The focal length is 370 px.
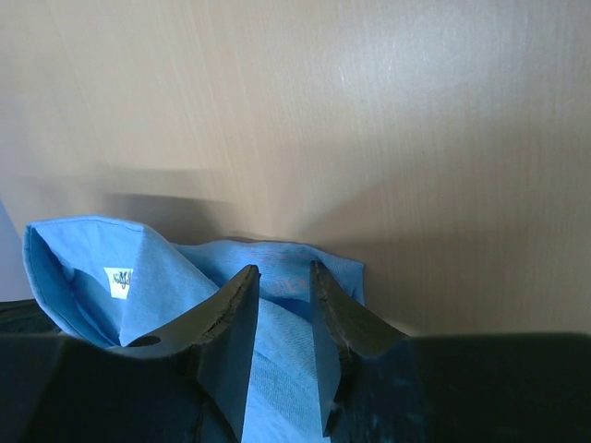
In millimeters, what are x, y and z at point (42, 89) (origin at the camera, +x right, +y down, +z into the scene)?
(-172, -92, 244)

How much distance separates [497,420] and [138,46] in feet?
0.610

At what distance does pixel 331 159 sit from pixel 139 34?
0.108 m

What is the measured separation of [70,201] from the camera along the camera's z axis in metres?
0.300

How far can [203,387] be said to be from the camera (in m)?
0.066

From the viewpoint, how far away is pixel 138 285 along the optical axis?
0.535 feet

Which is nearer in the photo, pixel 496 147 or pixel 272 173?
pixel 496 147

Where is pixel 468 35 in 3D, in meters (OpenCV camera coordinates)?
(0.040, -0.044, 0.085)

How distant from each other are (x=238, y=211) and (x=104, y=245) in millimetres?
77

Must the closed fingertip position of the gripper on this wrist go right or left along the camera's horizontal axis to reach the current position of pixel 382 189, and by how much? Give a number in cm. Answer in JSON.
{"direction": "right", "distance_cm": 3.2}

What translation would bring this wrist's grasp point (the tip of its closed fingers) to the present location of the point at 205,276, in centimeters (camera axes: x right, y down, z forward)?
(-3.6, 0.4, 1.4)

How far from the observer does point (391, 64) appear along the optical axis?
0.098m

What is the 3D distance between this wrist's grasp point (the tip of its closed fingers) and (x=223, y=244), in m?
0.035

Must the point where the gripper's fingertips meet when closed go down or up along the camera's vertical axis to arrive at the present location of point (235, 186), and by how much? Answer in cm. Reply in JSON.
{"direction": "up", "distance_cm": 3.5}

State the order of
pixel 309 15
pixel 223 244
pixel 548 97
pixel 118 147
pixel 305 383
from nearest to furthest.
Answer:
pixel 548 97, pixel 309 15, pixel 305 383, pixel 223 244, pixel 118 147

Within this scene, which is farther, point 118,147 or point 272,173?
point 118,147

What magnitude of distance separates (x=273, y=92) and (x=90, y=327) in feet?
0.554

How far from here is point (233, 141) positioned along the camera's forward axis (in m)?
0.149

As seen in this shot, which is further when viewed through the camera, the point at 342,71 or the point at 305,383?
the point at 305,383

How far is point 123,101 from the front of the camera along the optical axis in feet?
0.619

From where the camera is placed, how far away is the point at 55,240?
0.669 ft

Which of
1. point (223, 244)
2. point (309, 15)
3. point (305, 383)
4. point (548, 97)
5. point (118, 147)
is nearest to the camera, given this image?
point (548, 97)

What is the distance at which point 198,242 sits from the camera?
19.8cm

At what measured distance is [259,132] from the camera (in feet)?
0.452

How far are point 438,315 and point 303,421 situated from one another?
69 mm

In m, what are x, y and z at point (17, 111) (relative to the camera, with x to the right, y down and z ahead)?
(-0.228, -0.092, 0.294)
